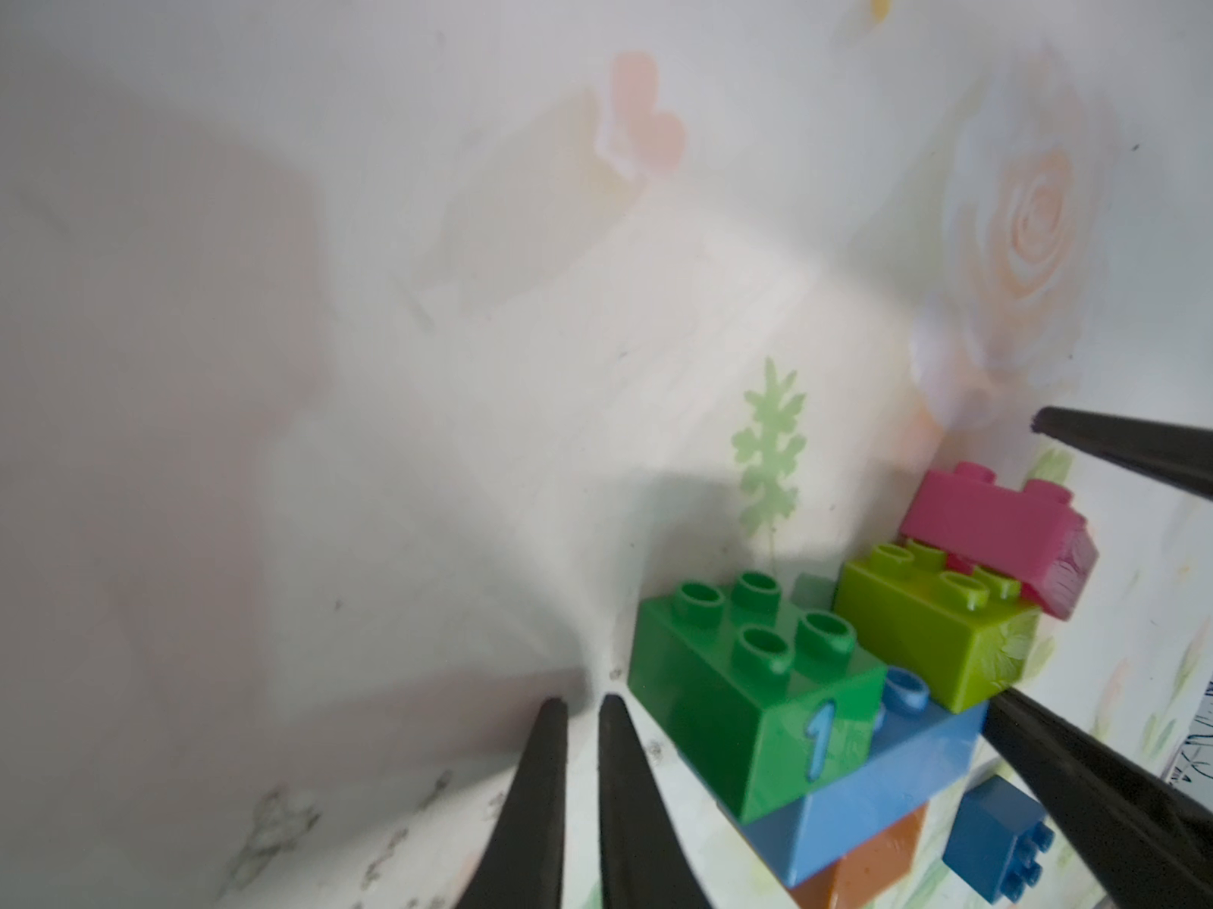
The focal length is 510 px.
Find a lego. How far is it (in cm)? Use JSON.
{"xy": [757, 683], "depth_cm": 8.1}
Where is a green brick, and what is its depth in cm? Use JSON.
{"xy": [949, 626], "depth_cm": 11.1}
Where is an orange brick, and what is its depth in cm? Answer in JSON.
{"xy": [873, 866], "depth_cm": 10.9}
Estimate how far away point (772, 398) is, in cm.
10.7
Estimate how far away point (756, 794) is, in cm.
7.8
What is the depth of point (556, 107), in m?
0.073
